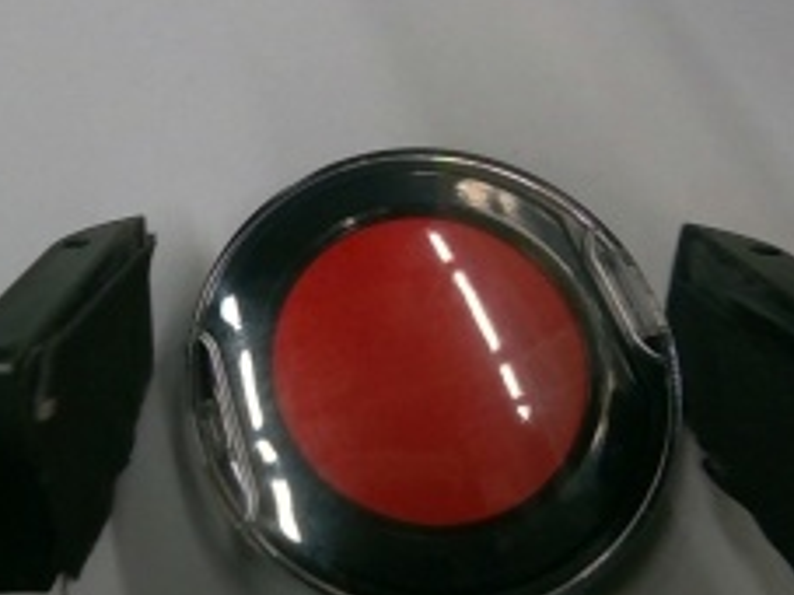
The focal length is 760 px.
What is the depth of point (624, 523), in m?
0.087
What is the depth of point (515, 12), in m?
0.133
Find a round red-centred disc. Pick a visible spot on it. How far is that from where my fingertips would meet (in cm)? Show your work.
Where the fingertips would meet: pixel (391, 274), depth ≈ 11.2 cm
Round red-centred disc: pixel (431, 358), depth ≈ 9.6 cm
Forward = object depth − fingertip depth = 9.6 − 11.2 = -1.6 cm
Right of the fingertips ≈ 0.4 cm
Down from the fingertips ≈ 1.0 cm
Straight-line distance = √(forward² + right² + down²) = √((-1.6)² + 0.4² + 1.0²) = 1.9 cm
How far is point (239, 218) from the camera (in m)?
0.114
